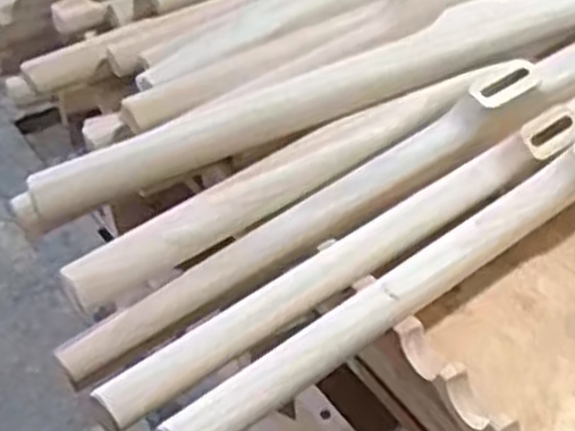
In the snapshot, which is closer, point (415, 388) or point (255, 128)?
point (415, 388)

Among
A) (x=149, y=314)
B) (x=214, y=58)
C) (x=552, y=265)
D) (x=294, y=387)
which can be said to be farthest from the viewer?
(x=214, y=58)

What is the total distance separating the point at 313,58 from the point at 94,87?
291 mm

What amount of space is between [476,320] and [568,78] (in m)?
0.22

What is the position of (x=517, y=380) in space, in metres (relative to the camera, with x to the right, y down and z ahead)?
(0.162, 0.116, 0.596)

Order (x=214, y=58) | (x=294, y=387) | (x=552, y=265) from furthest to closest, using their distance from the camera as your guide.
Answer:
1. (x=214, y=58)
2. (x=552, y=265)
3. (x=294, y=387)

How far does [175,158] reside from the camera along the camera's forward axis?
67.5 centimetres

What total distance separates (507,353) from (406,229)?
118 mm

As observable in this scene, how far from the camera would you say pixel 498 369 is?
23.97 inches

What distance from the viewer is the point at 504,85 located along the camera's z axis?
0.69 metres

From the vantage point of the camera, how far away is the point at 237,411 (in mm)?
530

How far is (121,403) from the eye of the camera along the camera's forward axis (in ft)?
1.81

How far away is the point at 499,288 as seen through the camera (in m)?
0.67

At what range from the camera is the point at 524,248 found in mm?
703

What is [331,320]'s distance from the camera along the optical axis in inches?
22.52

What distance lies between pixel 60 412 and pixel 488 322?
4.427 ft

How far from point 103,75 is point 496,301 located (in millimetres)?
480

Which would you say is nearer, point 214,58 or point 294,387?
point 294,387

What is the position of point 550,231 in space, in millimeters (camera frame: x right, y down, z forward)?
(222, 14, 718)

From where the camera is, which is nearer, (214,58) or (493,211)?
(493,211)

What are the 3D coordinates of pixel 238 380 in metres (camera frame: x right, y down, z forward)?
(-0.030, 0.102, 0.539)

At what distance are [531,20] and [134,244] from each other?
402mm

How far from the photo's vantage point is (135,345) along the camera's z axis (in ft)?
2.03
